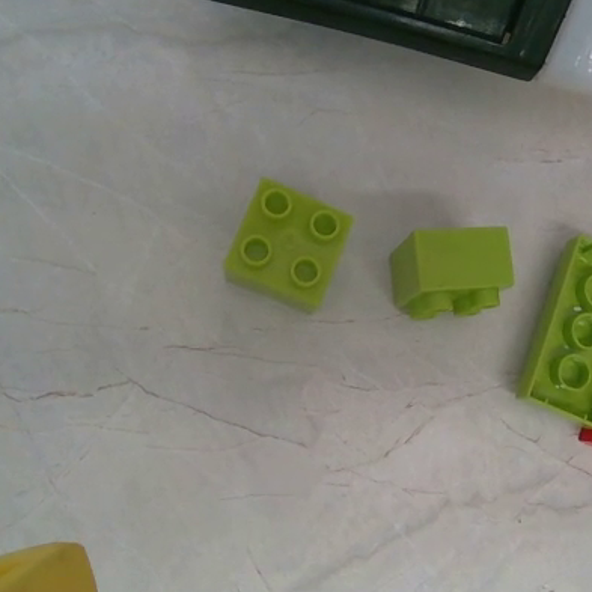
Operator: To reach the tipped lime brick at pixel (452, 270), does the square lime brick at pixel (289, 244) need to go left or right, judging by the image?
A: right
B: left
Robot: A: right
Operator: State whether the tipped lime brick at pixel (452, 270) lies to the right or left of the long lime brick at pixel (585, 330) as seen in the image.
A: right
B: left
Robot: B: left
Operator: Assess: is the square lime brick at pixel (289, 244) too wide for a finger spread of 1.4cm?
A: No
B: Yes
Robot: B: Yes
